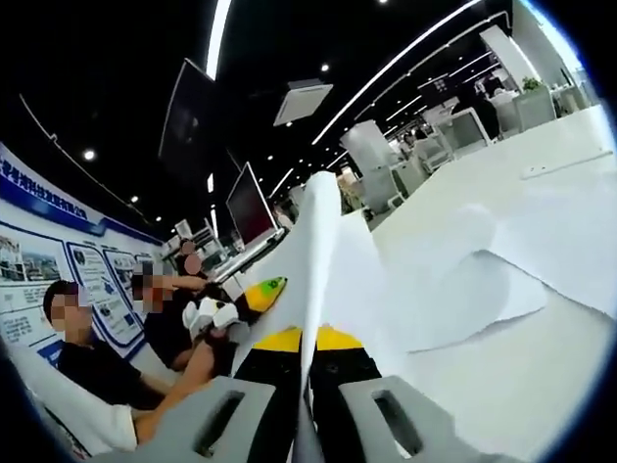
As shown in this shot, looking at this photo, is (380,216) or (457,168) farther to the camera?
(380,216)

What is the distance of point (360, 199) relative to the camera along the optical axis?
2.562 meters

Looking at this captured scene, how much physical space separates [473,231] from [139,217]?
5.059m

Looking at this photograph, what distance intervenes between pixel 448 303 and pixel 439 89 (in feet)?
9.897

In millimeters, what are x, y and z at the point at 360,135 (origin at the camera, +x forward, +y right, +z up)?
(6080, 1712, 3145)

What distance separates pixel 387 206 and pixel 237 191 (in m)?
1.854

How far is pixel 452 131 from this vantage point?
136.3cm

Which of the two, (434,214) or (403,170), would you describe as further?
(403,170)

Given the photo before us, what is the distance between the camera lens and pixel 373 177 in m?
2.312

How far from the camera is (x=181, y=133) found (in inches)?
25.75

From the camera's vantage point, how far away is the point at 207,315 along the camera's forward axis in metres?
0.244

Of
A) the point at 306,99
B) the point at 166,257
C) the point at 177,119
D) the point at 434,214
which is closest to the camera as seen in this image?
the point at 434,214

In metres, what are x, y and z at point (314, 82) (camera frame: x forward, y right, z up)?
(2.618, 0.104, 2.336)

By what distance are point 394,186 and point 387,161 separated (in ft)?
15.463

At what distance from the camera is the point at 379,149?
6.162 m

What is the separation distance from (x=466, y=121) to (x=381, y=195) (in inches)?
50.93

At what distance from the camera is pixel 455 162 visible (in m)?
0.752

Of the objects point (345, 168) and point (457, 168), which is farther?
point (345, 168)

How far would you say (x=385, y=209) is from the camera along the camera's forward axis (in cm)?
222.6

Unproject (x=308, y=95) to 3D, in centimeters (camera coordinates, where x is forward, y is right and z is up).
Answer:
(274.9, 1.2, 215.5)

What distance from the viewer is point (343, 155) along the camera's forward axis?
18.939 feet

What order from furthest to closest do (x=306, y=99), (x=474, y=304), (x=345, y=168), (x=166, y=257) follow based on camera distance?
(x=345, y=168), (x=166, y=257), (x=306, y=99), (x=474, y=304)

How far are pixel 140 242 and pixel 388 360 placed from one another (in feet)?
14.740
